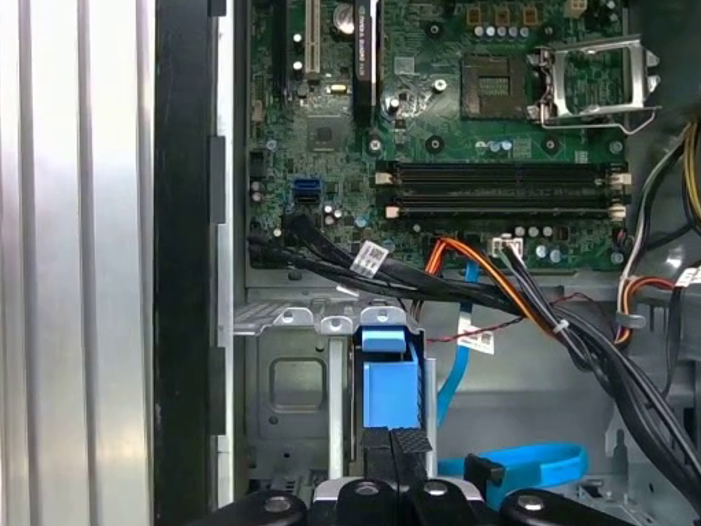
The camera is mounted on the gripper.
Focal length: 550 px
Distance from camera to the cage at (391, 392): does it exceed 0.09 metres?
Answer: yes
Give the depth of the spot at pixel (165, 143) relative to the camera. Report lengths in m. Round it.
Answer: 0.19 metres
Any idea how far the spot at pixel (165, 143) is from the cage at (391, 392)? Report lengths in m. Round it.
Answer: 0.12 metres
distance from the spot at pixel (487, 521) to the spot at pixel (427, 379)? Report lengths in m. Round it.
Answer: 0.11 metres
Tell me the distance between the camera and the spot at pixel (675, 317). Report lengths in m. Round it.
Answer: 0.29 metres
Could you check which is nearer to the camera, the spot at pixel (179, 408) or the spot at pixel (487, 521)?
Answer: the spot at pixel (487, 521)
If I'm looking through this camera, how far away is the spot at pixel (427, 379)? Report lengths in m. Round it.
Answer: 0.22 metres
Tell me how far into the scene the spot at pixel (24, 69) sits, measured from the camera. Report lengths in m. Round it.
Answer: 0.37 metres
